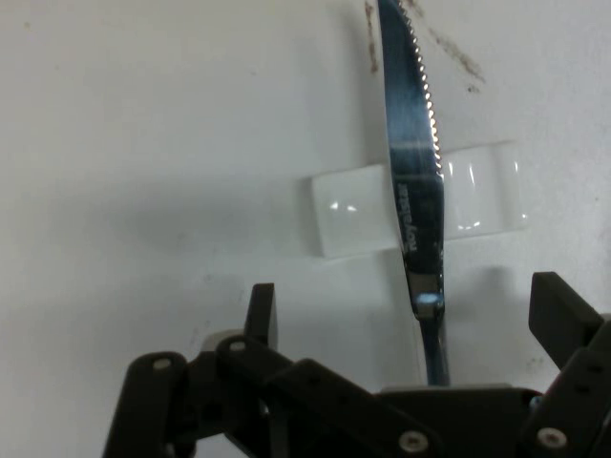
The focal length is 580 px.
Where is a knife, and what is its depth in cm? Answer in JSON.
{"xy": [416, 180], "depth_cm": 20.3}
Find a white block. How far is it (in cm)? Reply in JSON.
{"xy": [349, 205], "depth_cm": 21.2}
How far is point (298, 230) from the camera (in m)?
0.228
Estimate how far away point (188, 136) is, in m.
0.235
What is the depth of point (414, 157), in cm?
20.3
